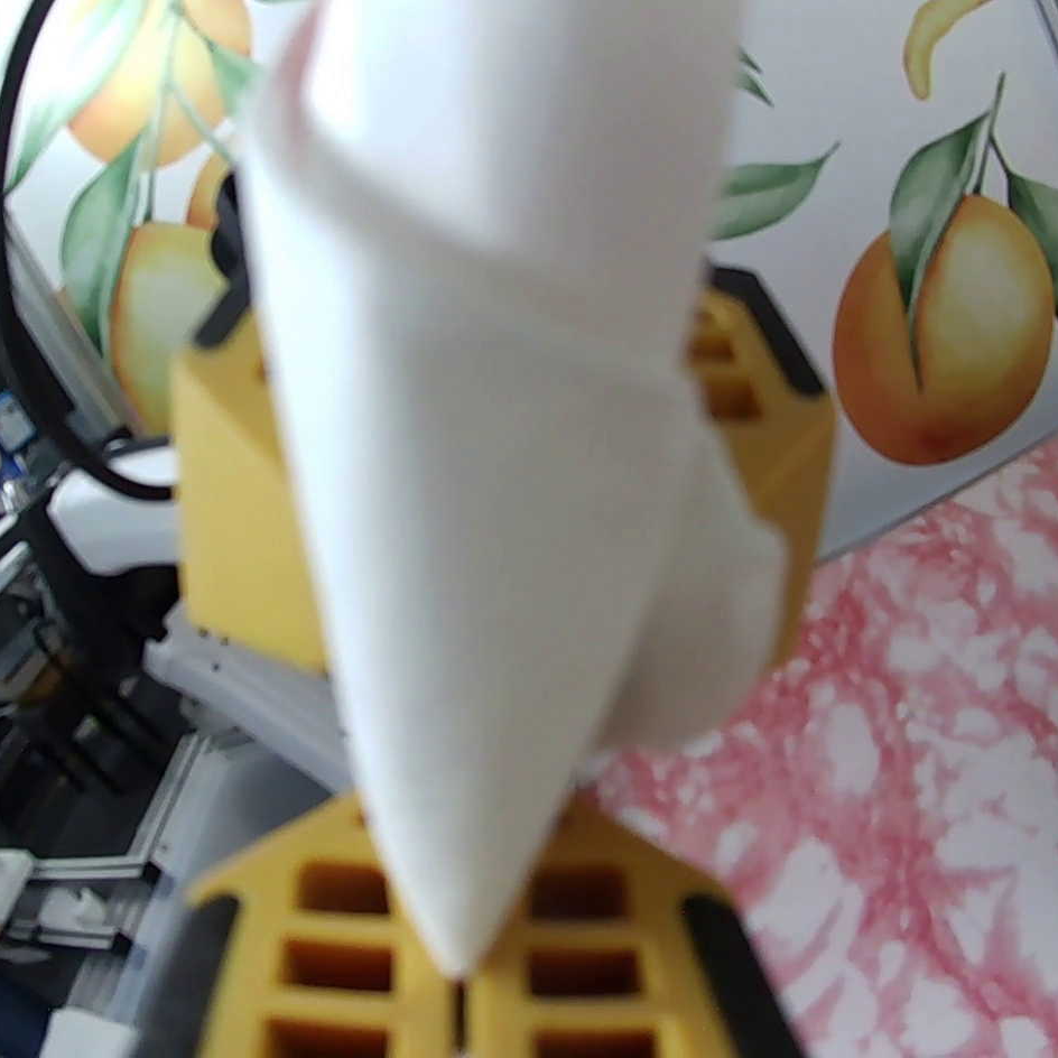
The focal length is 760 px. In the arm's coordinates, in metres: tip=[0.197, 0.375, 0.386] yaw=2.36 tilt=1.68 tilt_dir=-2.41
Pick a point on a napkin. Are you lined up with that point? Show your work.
Napkin: at (537, 454)
Going straight down, the gripper lands at: (488, 822)
Offset right in the picture ≈ 0.030 m
Offset up in the picture ≈ -0.022 m, ignoring height (the point only appears above the landing spot because of the viewpoint)
Picture right, in the arm's axes = (cos(yaw), sin(yaw)) = (cos(2.36), sin(2.36)) = (-0.710, 0.704)
Picture up, in the arm's axes = (-sin(yaw), cos(yaw)) = (-0.704, -0.710)
Move = offset right × picture right + offset up × picture up = 0.030 × (-0.710, 0.704) + (-0.022) × (-0.704, -0.710) = (-0.006, 0.037) m
Goal = tip + move = (0.197, 0.375) + (-0.006, 0.037) = (0.191, 0.412) m
Distance to move = √((-0.006)² + 0.037²) = 0.037 m
Lined up (within 0.02 m)? 0.037 ≥ 0.02, so no
